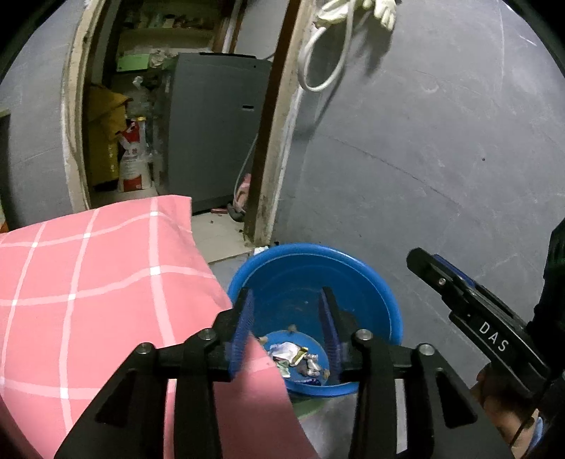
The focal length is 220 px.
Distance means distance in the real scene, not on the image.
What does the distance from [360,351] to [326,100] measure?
0.826m

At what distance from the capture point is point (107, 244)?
195 mm

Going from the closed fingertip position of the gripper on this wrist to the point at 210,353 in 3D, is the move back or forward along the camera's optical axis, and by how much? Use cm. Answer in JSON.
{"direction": "back", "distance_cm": 6.2}

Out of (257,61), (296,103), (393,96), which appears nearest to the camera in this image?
(393,96)

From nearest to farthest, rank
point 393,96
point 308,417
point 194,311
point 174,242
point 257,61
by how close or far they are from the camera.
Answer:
point 194,311
point 174,242
point 308,417
point 393,96
point 257,61

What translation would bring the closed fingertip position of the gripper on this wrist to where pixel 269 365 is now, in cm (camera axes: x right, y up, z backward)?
(-1.1, -6.6, -2.0)

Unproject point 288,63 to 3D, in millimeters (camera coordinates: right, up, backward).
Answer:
(15, 614, -580)

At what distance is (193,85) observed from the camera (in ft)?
2.307

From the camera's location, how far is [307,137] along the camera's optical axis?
779mm

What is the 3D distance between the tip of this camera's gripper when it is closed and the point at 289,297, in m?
0.342

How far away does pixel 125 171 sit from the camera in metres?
1.131

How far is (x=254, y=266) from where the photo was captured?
0.343 metres

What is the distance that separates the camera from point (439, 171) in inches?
17.38

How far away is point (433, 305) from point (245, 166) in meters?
1.057

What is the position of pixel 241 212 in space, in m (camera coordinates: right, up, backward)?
(-0.234, 0.142, -1.162)

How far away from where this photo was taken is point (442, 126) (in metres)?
0.394

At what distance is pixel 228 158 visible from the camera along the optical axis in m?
1.047

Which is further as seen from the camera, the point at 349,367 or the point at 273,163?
the point at 273,163

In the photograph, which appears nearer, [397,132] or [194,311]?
[194,311]

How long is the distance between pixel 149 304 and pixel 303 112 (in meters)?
0.784

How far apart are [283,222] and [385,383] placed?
96.5cm

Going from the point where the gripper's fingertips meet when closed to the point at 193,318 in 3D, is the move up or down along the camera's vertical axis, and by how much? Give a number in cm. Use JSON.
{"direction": "down", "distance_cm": 2.7}

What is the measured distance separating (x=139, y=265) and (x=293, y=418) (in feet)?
0.635

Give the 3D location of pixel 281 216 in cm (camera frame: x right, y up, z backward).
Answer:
(-0.9, 9.6, -98.4)

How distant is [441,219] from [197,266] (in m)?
0.577

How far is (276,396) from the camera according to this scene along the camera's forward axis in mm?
133

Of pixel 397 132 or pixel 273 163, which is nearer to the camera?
pixel 397 132
